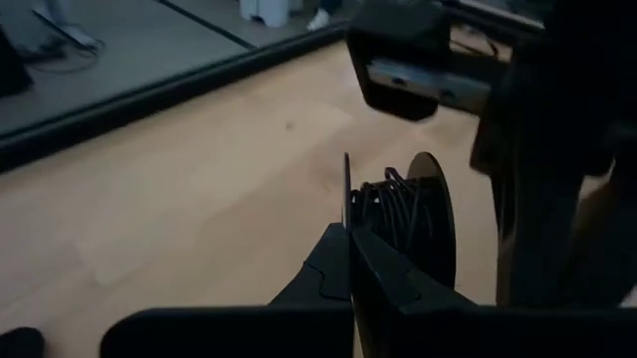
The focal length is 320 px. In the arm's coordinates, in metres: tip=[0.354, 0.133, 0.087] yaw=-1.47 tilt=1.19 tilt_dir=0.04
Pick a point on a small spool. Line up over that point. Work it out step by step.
Small spool: at (399, 215)
Spot straight below the gripper: (314, 341)
Gap right in the picture ≈ 0.021 m
Gap up in the picture ≈ 0.016 m
Picture right, in the arm's axes = (cos(yaw), sin(yaw)) = (cos(-1.47), sin(-1.47)) = (0.101, -0.995)
Picture up, in the arm's axes = (-sin(yaw), cos(yaw)) = (0.995, 0.101)
Move = gap right · picture right + gap up · picture up = 0.021 · (0.101, -0.995) + 0.016 · (0.995, 0.101) = (0.018, -0.019) m
Goal = tip + move = (0.354, 0.133) + (0.018, -0.019) = (0.372, 0.114) m
Distance to move = √(0.018² + (-0.019)²) = 0.026 m
Lined up before moving (within 0.02 m)? 0.026 ≥ 0.02, so no
